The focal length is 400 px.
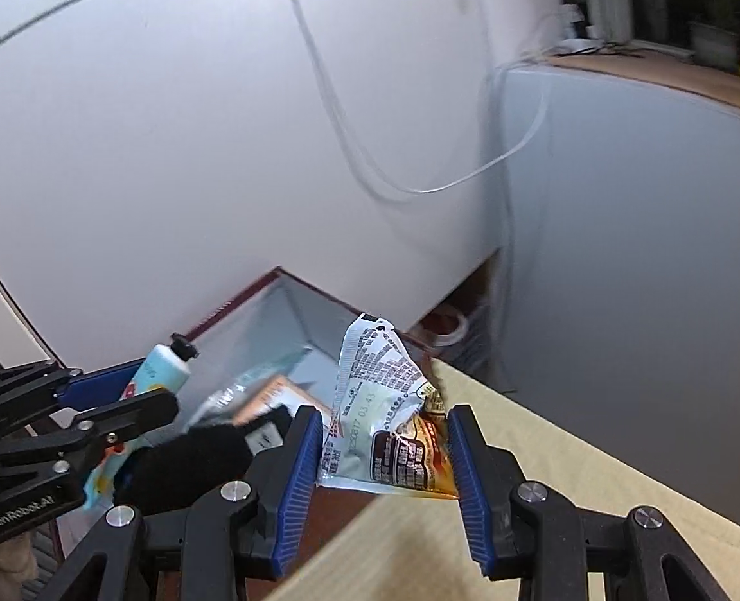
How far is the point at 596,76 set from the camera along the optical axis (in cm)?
38.9

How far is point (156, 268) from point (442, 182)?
369 millimetres

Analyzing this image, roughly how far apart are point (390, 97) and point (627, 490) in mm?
434

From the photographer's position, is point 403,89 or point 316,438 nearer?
point 316,438

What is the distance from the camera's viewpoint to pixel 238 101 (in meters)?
0.29

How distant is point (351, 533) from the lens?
255 millimetres

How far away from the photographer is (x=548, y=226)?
0.58m

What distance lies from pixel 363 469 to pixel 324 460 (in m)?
0.01

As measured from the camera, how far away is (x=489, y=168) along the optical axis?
1.865 ft

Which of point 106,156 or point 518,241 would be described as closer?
point 106,156

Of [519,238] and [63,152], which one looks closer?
[63,152]

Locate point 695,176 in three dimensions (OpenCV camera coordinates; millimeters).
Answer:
(400, -158, 348)

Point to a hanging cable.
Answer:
[431,190]

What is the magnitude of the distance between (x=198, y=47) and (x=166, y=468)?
31.9 centimetres

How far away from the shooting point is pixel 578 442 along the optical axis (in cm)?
26.4

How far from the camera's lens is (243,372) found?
1.249 feet

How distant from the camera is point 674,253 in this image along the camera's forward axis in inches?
16.77

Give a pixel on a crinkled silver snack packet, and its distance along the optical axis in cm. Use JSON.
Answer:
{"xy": [381, 413], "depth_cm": 10.9}

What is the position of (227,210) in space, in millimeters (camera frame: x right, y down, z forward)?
(-124, -79, 325)
